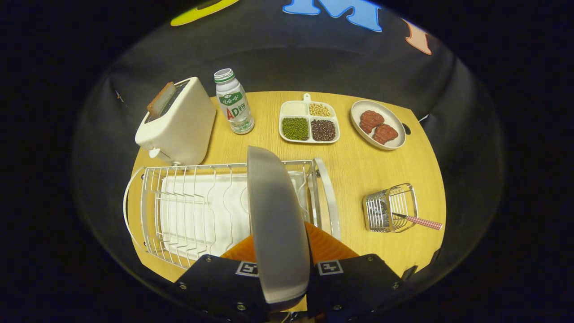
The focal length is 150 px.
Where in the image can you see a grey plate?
(276,224)

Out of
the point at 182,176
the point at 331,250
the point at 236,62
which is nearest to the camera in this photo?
the point at 331,250

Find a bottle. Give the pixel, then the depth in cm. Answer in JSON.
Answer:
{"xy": [233, 102], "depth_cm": 24.6}

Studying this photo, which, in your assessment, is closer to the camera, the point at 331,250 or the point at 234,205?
the point at 331,250

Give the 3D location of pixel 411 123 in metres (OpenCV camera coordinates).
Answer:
(0.492, -0.206, 0.423)

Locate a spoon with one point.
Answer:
[419, 220]

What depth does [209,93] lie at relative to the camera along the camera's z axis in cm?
42.6

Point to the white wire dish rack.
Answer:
(193,206)

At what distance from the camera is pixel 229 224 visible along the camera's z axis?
259mm

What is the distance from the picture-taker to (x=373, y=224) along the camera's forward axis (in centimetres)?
24.5

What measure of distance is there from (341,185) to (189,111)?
0.383m

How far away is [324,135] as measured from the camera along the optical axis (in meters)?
0.355

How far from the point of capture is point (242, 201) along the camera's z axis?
0.279 metres

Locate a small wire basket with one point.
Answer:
(391, 208)

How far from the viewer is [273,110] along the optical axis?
1.308 ft

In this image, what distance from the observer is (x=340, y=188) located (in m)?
0.313

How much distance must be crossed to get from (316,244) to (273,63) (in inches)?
21.24

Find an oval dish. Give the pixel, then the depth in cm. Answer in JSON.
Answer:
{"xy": [379, 124], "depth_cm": 38.1}

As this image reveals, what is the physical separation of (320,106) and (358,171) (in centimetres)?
24.0

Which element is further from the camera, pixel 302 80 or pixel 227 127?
pixel 302 80

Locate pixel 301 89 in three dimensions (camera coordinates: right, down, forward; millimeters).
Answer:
(35, -322, 457)

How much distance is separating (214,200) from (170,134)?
0.585 feet

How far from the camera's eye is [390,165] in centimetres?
34.3
